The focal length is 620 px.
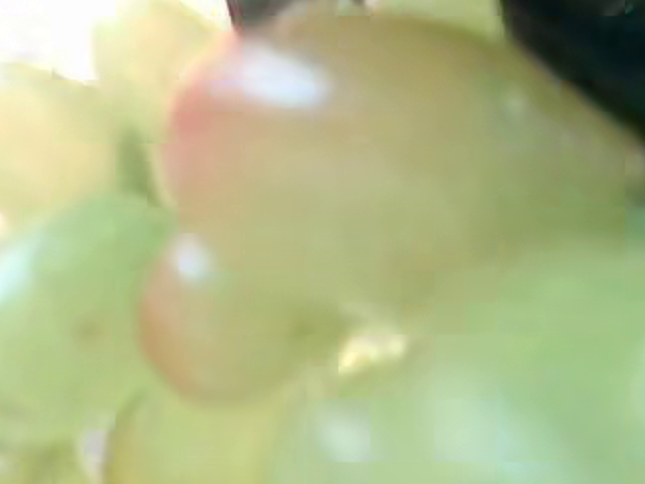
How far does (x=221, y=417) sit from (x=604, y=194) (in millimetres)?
40

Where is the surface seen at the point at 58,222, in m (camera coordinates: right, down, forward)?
(-0.024, -0.002, 0.059)

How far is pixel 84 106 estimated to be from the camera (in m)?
0.060

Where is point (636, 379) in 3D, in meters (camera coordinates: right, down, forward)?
(0.024, 0.011, 0.046)

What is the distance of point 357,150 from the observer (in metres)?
0.055

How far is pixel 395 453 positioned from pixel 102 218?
0.111 ft

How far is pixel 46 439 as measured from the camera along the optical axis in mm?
60

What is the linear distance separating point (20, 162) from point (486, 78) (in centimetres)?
4.3

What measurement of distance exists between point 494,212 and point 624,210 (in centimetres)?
1.0

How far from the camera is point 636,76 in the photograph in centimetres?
4.6

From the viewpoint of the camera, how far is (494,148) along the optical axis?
48mm

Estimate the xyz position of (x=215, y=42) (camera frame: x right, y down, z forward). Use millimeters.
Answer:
(-11, -20, 63)

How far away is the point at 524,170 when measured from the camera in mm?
48

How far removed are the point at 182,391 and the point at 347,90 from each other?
3.3 centimetres

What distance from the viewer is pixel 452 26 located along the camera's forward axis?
0.192ft

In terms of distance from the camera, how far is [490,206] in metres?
0.049

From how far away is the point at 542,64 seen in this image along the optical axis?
0.049 meters

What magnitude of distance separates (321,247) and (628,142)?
0.027 meters
